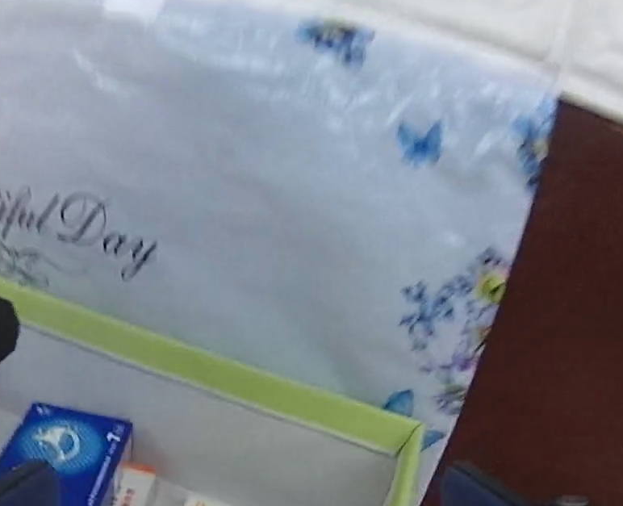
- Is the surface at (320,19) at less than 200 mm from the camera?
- no
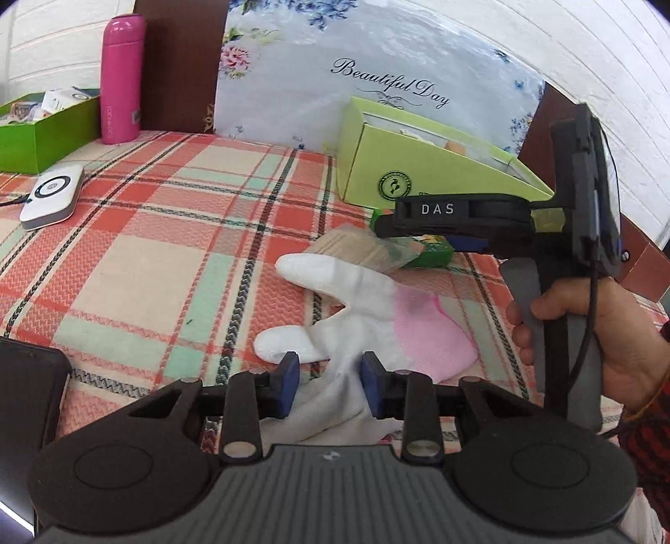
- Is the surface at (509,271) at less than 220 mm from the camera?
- yes
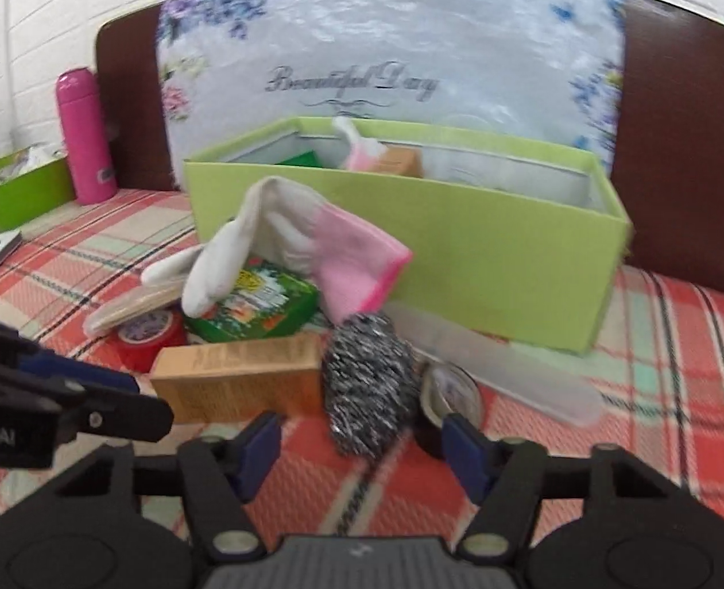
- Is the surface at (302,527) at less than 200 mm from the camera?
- yes
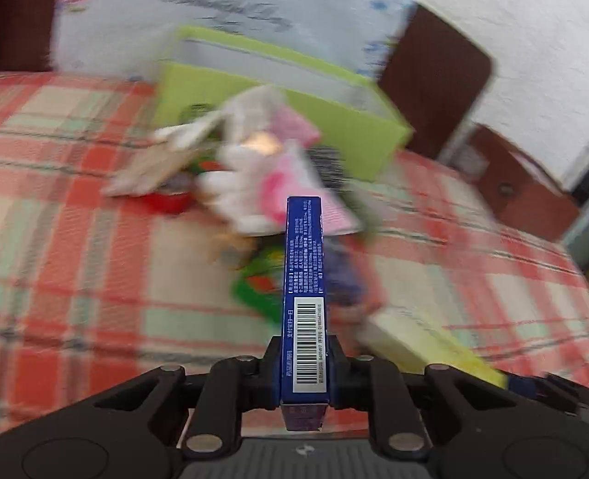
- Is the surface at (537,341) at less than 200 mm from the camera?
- no
